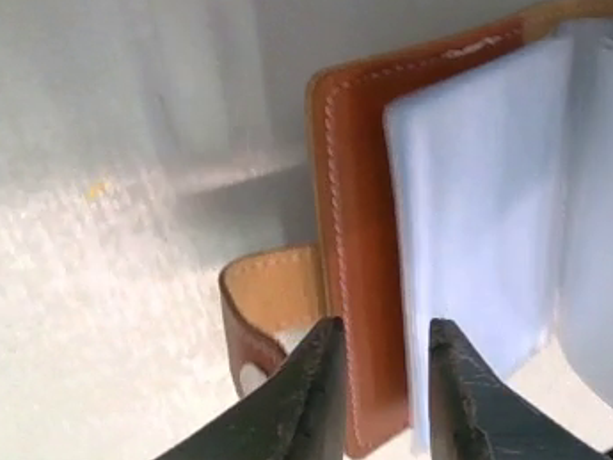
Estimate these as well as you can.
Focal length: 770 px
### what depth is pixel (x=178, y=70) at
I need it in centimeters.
It's roughly 16.3 cm from the lens.

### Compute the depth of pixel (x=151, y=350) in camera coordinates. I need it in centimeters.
It's about 19.5 cm away.

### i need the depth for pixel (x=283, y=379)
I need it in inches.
It's roughly 4.3 in from the lens.

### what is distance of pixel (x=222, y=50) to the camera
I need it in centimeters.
Roughly 16.3 cm.

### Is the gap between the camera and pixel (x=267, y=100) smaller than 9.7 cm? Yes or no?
no

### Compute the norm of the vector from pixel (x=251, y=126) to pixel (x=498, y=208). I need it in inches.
Close to 2.4 in.

